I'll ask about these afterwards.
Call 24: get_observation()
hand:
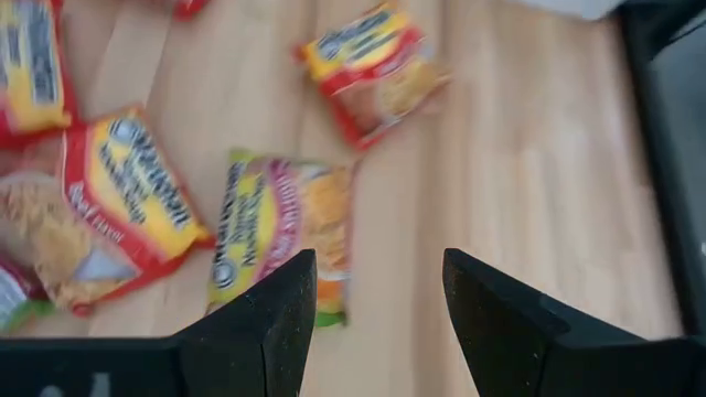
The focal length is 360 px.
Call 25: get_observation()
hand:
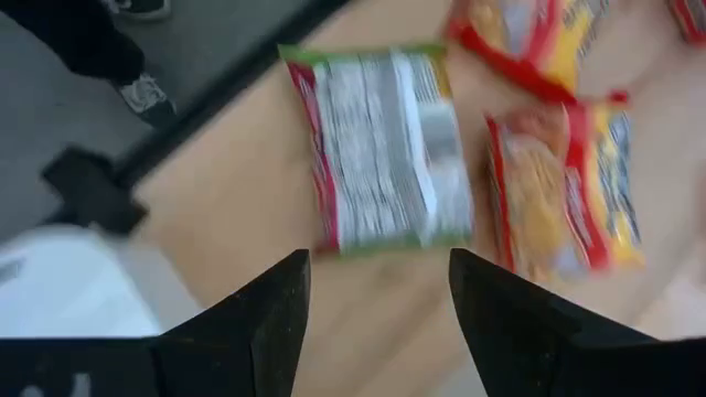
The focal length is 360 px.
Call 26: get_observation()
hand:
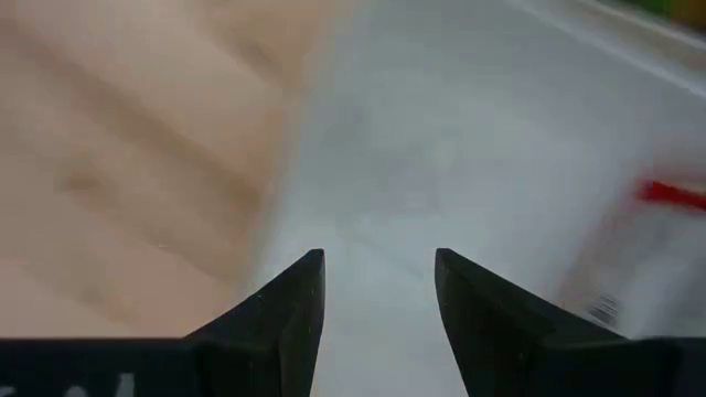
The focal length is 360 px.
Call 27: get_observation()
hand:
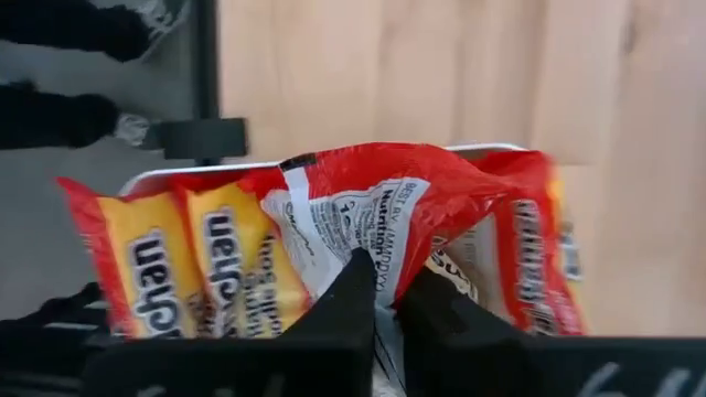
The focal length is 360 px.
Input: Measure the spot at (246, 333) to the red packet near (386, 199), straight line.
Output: 7.9 cm.
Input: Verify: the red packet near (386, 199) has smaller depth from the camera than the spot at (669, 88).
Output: Yes.
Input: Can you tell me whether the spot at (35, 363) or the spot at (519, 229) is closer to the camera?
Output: The spot at (519, 229).
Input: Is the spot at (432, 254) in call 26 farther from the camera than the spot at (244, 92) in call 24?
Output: No.
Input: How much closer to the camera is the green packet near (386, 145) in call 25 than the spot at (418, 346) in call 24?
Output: 8.3 cm.
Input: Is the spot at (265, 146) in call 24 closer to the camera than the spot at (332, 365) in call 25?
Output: No.
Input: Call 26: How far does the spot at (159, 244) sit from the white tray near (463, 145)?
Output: 14.4 cm.
